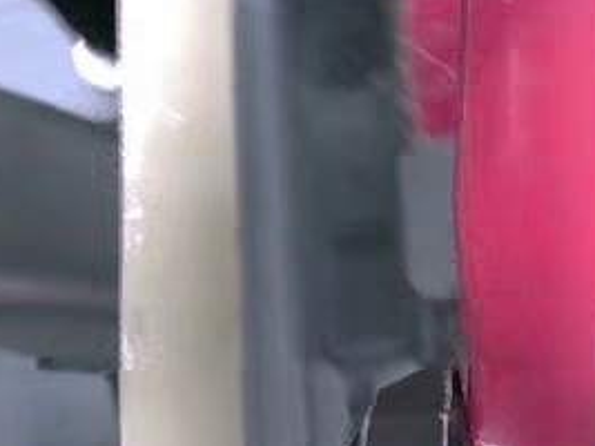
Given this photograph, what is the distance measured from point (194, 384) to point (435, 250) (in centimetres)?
5.5

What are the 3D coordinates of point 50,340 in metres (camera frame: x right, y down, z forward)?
(-0.092, 0.045, 0.351)

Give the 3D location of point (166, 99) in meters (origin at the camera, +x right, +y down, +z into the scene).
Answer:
(-0.028, -0.027, 0.208)

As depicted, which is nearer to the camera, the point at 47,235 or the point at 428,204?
the point at 428,204

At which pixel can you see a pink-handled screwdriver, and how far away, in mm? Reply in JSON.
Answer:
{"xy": [540, 134], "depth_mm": 95}

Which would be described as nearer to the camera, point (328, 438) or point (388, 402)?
point (388, 402)

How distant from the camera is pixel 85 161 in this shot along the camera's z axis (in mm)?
346

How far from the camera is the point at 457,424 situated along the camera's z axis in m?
0.078

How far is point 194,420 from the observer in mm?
173

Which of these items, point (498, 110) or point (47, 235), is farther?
point (47, 235)

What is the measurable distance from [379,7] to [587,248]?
0.114 meters

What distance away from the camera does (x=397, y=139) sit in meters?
0.176

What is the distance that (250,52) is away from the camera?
18.9cm

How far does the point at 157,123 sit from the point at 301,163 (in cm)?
4.1

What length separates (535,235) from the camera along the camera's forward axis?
8.9 centimetres

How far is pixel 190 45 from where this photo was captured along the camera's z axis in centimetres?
21.2

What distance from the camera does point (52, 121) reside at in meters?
0.349

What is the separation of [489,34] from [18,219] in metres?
0.247
